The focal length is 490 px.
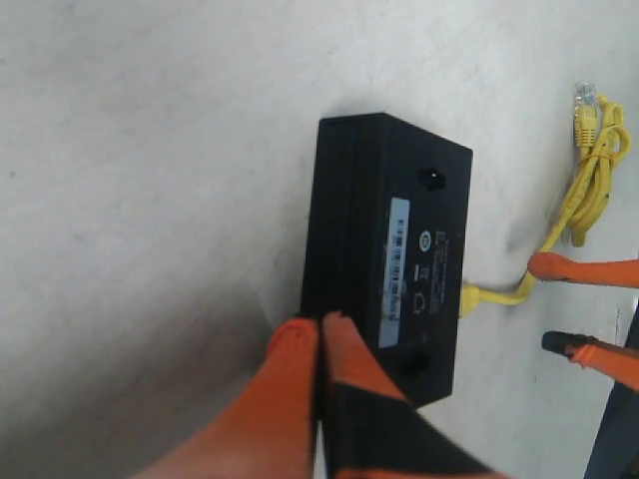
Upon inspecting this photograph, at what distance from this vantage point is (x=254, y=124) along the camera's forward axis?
4.90 inches

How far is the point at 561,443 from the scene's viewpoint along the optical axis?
0.338m

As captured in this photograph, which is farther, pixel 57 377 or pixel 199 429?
pixel 199 429

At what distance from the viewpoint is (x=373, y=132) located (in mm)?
131

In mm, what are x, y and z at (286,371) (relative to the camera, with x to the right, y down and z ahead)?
(-6, 27, 87)

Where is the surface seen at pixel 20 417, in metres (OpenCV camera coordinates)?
(-0.053, 0.036, 0.089)

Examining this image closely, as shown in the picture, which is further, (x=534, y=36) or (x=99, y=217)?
(x=534, y=36)

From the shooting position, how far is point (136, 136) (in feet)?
0.334

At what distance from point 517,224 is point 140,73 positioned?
8.39 inches

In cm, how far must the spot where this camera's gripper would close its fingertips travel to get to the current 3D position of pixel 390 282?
2.7

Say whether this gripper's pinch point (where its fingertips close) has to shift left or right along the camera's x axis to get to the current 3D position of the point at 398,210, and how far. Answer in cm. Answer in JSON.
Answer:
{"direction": "right", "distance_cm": 2.0}

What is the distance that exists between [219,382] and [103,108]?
0.069 meters

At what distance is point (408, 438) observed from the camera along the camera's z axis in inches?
2.73

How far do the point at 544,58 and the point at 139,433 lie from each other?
0.881 feet

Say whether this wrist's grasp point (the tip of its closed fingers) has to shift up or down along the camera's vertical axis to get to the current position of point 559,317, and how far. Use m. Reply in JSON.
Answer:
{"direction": "down", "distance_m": 0.033}

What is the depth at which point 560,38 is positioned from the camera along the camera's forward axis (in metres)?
0.290

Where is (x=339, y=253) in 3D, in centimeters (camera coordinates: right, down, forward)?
(0.6, 1.0, 13.3)

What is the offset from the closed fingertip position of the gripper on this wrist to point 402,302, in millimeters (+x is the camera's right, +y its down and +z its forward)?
(22, -8, 18)

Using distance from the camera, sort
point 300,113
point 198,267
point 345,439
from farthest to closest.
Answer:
point 300,113
point 198,267
point 345,439

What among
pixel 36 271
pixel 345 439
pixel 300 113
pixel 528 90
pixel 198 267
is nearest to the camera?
pixel 345 439

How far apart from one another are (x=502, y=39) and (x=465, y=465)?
215 millimetres

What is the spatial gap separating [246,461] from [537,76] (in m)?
0.264

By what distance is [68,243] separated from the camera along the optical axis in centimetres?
9.3

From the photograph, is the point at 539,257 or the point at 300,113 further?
the point at 539,257

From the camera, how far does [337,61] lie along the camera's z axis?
0.481ft

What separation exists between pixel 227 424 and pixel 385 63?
12.9cm

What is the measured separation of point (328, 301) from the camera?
0.440 ft
